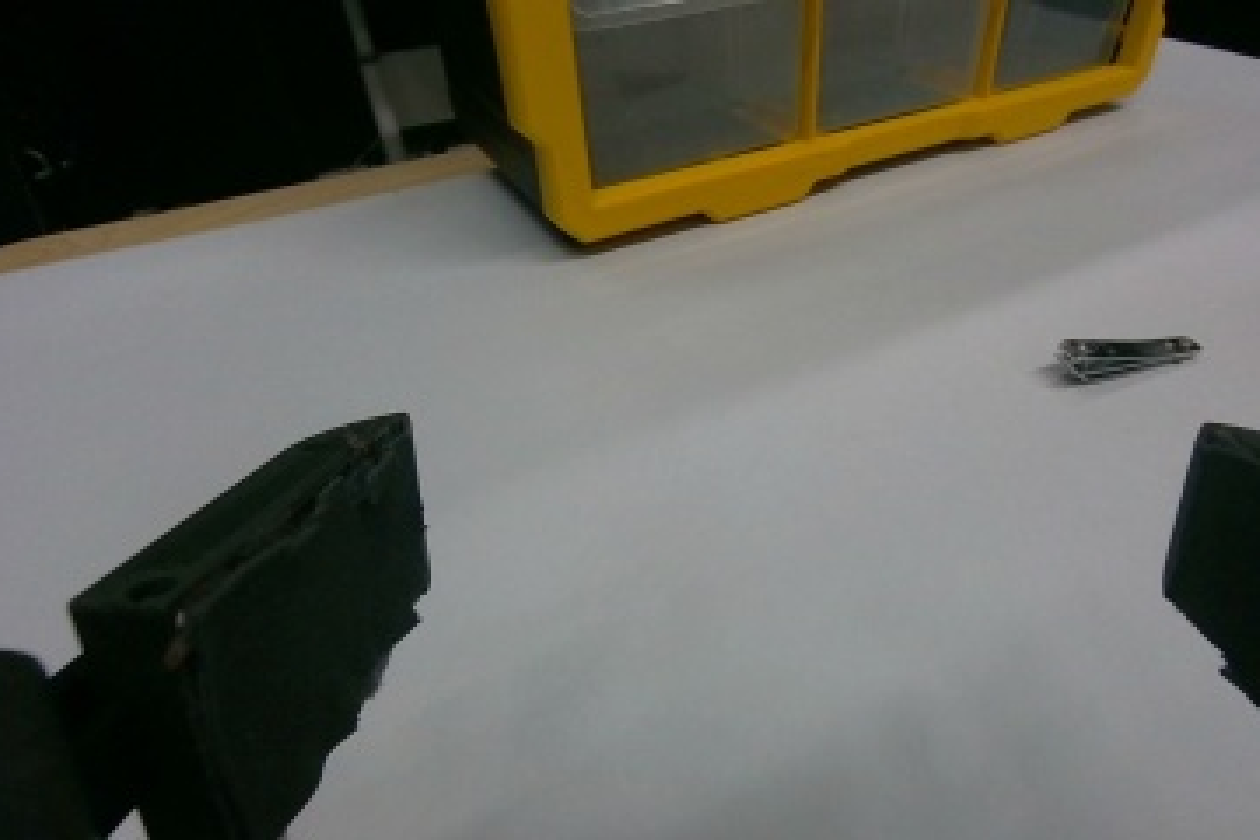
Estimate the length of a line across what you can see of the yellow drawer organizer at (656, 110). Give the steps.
Physical size: about 34.0 cm
Edges: (463, 120), (1062, 120)
Size in pixels = 1062 - 463 = 599 px
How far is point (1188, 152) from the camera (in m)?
0.43
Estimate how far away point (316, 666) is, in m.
0.07
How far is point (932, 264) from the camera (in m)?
0.33
